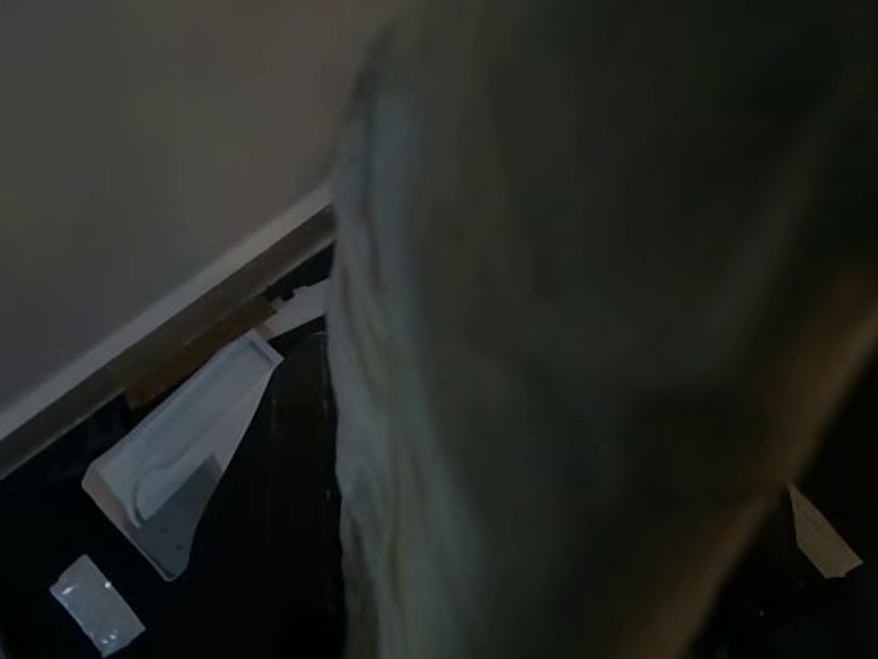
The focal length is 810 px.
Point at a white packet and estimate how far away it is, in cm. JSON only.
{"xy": [90, 598], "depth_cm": 59.3}
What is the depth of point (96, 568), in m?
0.598
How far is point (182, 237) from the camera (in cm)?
51.4
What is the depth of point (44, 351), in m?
0.513
